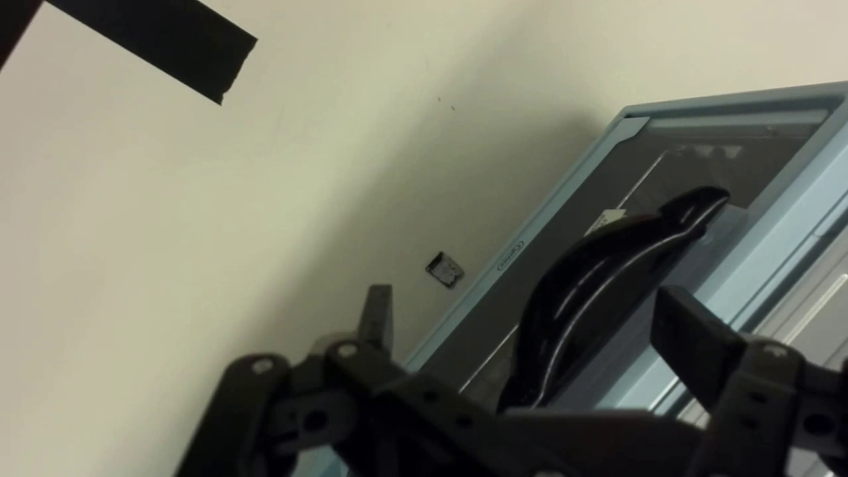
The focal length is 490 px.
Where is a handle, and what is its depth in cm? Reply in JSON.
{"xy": [562, 291], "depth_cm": 19.7}
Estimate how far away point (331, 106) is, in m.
0.338
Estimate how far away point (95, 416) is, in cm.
35.3
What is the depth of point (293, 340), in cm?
36.8
